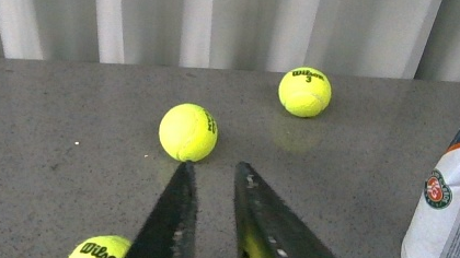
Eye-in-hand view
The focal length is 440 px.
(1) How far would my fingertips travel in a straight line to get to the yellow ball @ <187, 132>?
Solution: 38.3 centimetres
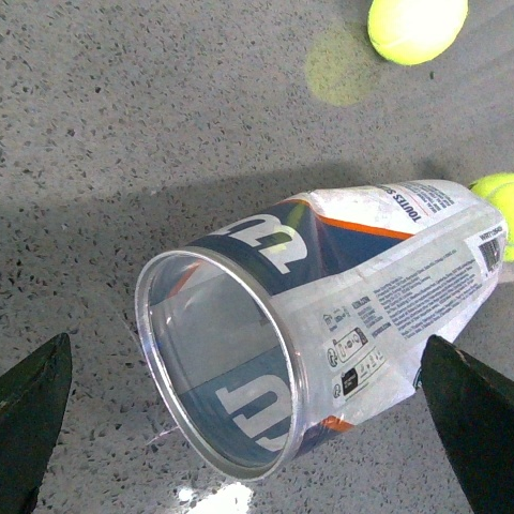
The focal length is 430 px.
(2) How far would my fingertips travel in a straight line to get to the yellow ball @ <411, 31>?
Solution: 31.2 centimetres
